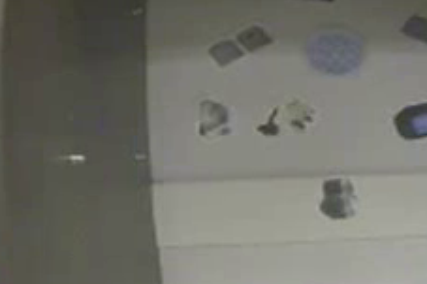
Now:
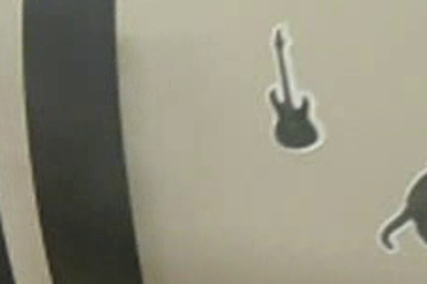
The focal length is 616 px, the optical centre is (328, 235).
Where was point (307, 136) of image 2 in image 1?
moved
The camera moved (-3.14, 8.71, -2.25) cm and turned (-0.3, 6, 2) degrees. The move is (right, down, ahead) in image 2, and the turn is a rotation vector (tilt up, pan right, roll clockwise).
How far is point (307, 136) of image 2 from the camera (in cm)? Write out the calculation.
In image 1: it moved, so can't triangulate
Depth ≈ 26.6 cm
